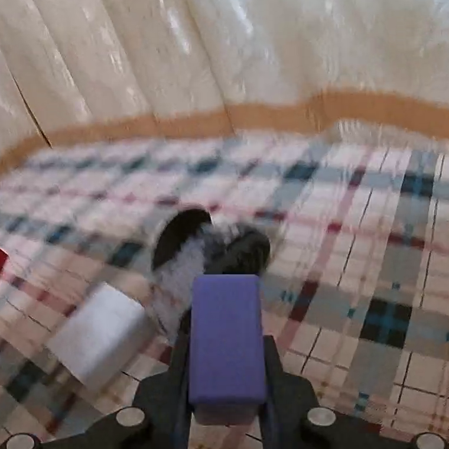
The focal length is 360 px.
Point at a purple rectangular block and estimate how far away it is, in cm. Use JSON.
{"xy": [228, 370], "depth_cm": 8.9}
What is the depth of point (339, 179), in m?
0.238
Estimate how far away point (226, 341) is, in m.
0.095
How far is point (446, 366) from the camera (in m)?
0.128
